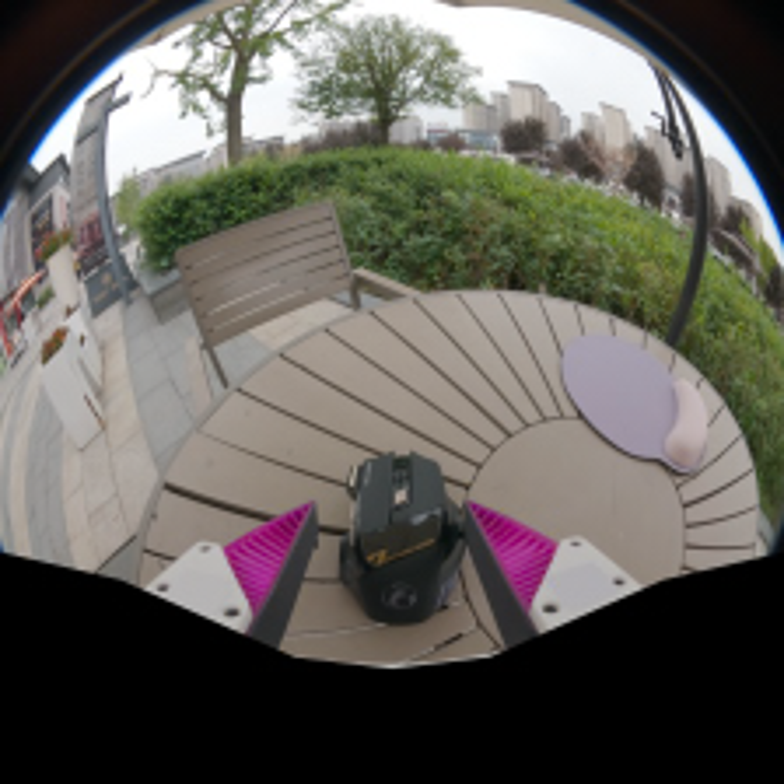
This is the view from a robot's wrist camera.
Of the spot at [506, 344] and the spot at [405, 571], the spot at [405, 571] is higher.
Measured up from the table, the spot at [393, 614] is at 2.2 centimetres.
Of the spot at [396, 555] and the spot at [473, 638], the spot at [473, 638] is lower.
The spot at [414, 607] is 2.8 centimetres above the table.
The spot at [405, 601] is 3.5 centimetres above the table.
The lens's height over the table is 21.8 centimetres.
